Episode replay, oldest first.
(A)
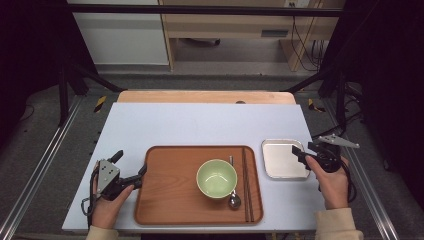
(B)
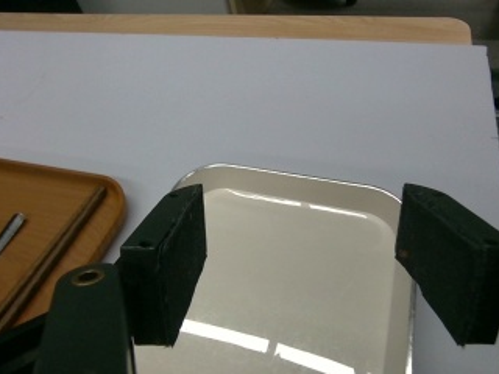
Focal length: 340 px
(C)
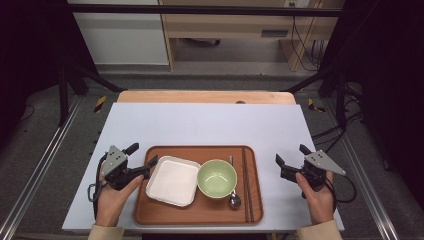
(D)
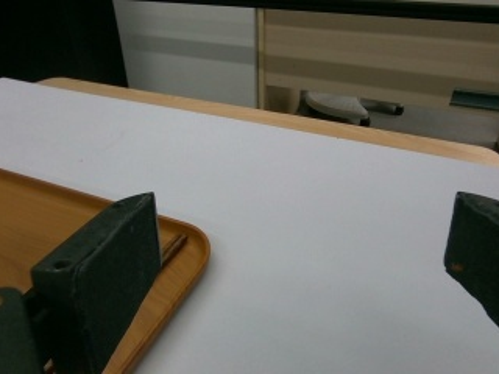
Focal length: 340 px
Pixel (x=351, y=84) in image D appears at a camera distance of 135.6 centimeters.
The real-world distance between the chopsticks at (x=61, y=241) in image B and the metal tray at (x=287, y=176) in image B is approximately 15.3 centimeters.
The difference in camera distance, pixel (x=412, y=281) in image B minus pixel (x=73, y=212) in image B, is -7.7 centimeters.
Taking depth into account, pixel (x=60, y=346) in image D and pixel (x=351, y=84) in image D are 143.8 centimeters apart.
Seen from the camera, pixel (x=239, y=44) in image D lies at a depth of 143.2 centimeters.
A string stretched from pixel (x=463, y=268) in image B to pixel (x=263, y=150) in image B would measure 19.7 centimeters.
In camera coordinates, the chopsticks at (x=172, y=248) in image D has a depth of 24.6 centimeters.
